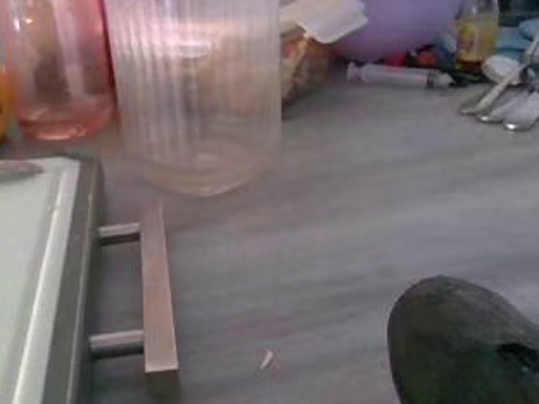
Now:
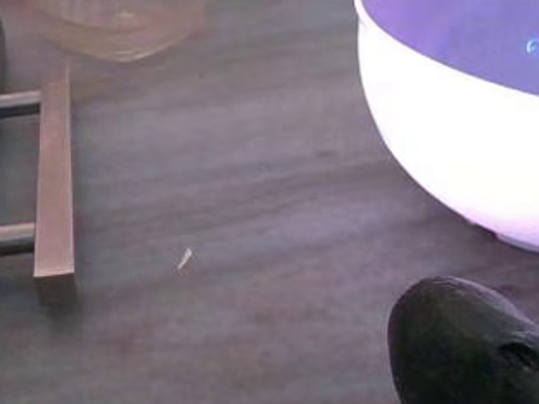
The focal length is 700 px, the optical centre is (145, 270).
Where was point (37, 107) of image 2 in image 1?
[136, 236]
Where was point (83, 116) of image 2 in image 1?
[175, 243]
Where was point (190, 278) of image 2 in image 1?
[273, 375]
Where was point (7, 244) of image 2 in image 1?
[120, 347]
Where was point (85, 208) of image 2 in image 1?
[181, 318]
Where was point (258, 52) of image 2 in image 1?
[324, 185]
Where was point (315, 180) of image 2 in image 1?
[378, 293]
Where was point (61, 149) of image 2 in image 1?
[160, 270]
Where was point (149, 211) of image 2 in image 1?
[235, 321]
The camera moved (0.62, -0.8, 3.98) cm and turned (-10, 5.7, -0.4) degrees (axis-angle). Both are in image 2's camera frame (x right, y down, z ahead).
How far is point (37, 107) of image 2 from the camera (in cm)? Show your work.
In image 1: (136, 236)
Lens distortion: small
Without the rotation = (136, 236) rotated by (10, -5.7, 0.4) degrees = (65, 110)
Disparity in x = 65 - 37 = 28 px
Pixels from centre = 65 - 145 = -80 px
Depth = (focal length * move right - pixels from centre * move ahead) / disparity = (700 * 0.62 - (-80) * 3.98) / 28 = (434 - (-318.4)) / 28 = 752.4 / 28 = 26.9 cm
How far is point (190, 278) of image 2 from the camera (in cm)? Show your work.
In image 1: (273, 375)
Lens distortion: small
Without the rotation = (273, 375) rotated by (10, -5.7, 0.4) degrees = (201, 252)
Disparity in y = 252 - 278 = -26 px
Pixels from centre = 252 - 270 = -18 px
Depth = (focal length * move down - pixels from centre * move ahead) / disparity = (700 * (-0.8) - (-18) * 3.98) / (-26) = (-560 - (-71.64)) / (-26) = -488.36 / (-26) = 18.8 cm
